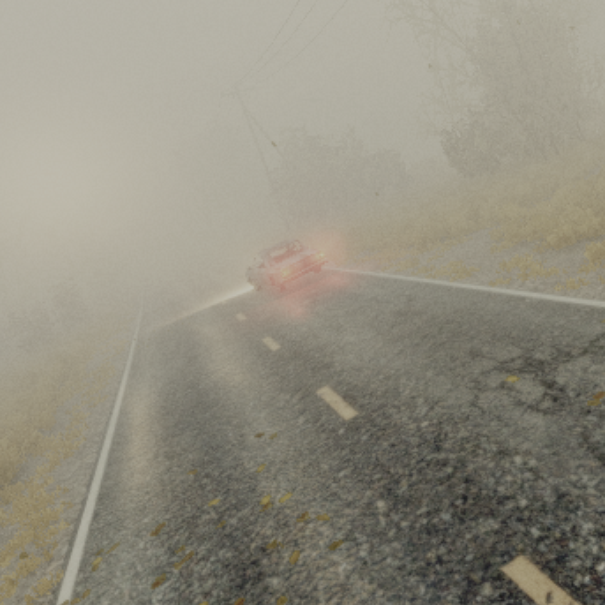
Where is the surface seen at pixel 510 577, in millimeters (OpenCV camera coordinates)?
(1414, 1813, 3872)

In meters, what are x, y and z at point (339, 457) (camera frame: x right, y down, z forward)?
(0.46, 1.69, 6.55)

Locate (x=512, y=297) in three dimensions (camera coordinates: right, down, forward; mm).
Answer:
(3520, -113, 9084)

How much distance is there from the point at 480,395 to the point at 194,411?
19.6ft

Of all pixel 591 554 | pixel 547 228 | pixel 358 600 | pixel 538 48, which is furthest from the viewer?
pixel 538 48

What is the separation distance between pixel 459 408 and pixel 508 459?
4.22 feet

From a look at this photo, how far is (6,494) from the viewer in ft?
38.8

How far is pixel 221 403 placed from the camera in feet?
34.4

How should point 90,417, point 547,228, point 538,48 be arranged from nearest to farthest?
point 547,228 < point 90,417 < point 538,48

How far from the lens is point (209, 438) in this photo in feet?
30.0

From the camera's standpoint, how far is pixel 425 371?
25.1ft

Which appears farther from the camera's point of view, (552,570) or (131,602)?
(131,602)

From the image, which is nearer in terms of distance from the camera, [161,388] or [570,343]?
[570,343]

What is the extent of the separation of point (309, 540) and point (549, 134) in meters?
20.7

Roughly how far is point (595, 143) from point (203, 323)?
16.0m

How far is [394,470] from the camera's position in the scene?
5764 mm

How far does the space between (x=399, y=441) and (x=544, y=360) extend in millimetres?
1961

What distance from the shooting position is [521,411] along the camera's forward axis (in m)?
5.65

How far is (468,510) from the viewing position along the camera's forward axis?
468cm

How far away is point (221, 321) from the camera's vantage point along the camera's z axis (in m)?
18.4

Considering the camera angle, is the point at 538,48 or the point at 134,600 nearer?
the point at 134,600

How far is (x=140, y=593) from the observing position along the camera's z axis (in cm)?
609
